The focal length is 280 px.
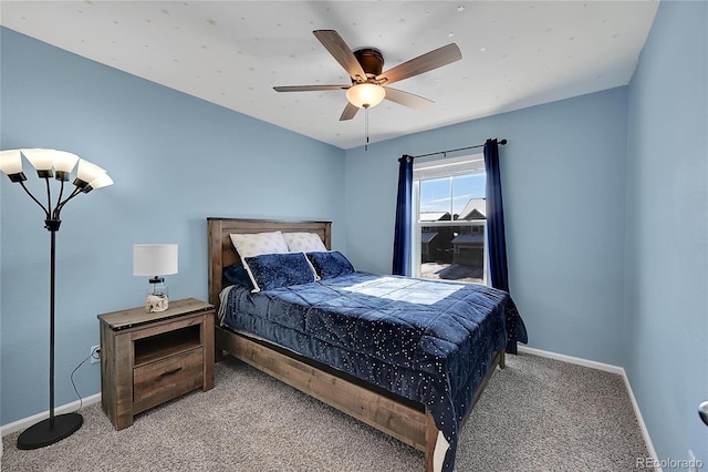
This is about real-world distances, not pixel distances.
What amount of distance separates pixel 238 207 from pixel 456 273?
2.82m

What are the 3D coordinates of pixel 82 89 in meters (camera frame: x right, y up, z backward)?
(-2.03, 1.10, -2.07)

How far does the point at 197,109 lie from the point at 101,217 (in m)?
1.32

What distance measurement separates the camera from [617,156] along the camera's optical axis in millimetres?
2496

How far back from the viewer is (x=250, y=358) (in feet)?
8.02

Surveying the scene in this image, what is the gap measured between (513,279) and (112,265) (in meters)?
3.78

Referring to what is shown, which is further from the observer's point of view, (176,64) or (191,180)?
(191,180)

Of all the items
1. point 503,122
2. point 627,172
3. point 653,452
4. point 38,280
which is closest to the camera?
point 653,452

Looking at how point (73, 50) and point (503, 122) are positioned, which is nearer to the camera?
point (73, 50)

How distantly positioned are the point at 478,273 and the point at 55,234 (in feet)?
13.0

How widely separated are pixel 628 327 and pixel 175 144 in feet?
14.1

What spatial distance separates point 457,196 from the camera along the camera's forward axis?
3611 millimetres

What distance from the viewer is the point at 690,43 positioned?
1144mm

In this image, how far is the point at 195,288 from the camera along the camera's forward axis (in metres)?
2.71

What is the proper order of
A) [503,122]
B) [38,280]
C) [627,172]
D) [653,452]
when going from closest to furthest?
[653,452] → [38,280] → [627,172] → [503,122]

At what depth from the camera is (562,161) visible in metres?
2.77

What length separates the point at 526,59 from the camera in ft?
6.89

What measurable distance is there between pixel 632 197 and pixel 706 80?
1.61m

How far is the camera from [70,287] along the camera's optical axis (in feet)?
6.57

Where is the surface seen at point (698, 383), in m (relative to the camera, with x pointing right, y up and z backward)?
(1.27, -0.55, -1.02)

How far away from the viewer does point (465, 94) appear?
2652mm

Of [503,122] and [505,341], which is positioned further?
[503,122]

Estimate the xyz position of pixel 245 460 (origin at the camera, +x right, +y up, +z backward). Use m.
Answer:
(-0.62, -1.27, -1.57)
